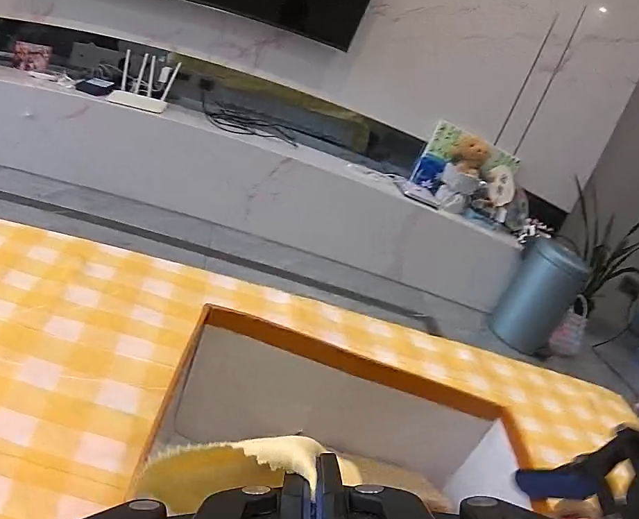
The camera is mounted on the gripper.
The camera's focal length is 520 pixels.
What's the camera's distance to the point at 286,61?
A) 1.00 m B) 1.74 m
B)
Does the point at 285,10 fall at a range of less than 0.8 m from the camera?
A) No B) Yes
A)
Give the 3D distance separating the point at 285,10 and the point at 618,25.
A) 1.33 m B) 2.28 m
A)
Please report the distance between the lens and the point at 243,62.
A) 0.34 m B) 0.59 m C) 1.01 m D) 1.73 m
D)
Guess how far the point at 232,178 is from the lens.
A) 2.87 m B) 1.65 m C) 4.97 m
B)
